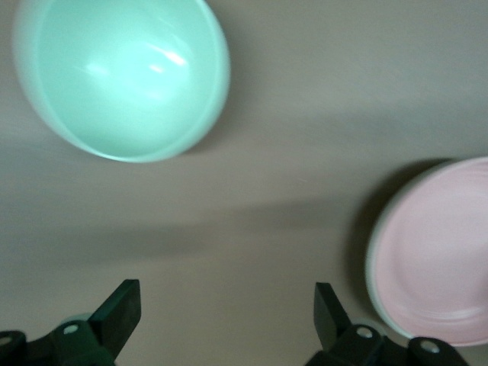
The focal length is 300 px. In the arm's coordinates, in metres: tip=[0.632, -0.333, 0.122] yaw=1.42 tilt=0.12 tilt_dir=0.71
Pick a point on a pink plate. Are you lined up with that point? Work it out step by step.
Pink plate: pixel (435, 252)
Spot straight below the gripper: (223, 230)
Gap right in the picture ≈ 0.212 m
Gap up in the picture ≈ -0.030 m
Picture right, in the arm's axes = (cos(yaw), sin(yaw)) = (cos(1.42), sin(1.42)) = (0.150, 0.989)
Picture up, in the arm's axes = (-sin(yaw), cos(yaw)) = (-0.989, 0.150)
Move = gap right × picture right + gap up × picture up = 0.212 × (0.150, 0.989) + (-0.030) × (-0.989, 0.150) = (0.061, 0.205) m
New position = tip + move = (0.632, -0.333) + (0.061, 0.205) = (0.693, -0.128) m
Distance to move = √(0.061² + 0.205²) = 0.214 m
Lined up (within 0.02 m)? 0.214 ≥ 0.02, so no
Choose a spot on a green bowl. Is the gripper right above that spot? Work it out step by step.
Green bowl: pixel (121, 76)
Spot straight below the gripper: (223, 230)
Gap right in the picture ≈ -0.080 m
Gap up in the picture ≈ 0.139 m
Picture right, in the arm's axes = (cos(yaw), sin(yaw)) = (cos(1.42), sin(1.42)) = (0.150, 0.989)
Picture up, in the arm's axes = (-sin(yaw), cos(yaw)) = (-0.989, 0.150)
Move = gap right × picture right + gap up × picture up = -0.080 × (0.150, 0.989) + 0.139 × (-0.989, 0.150) = (-0.149, -0.058) m
New position = tip + move = (0.632, -0.333) + (-0.149, -0.058) = (0.483, -0.391) m
Distance to move = √((-0.149)² + (-0.058)²) = 0.160 m
Lined up (within 0.02 m)? 0.160 ≥ 0.02, so no
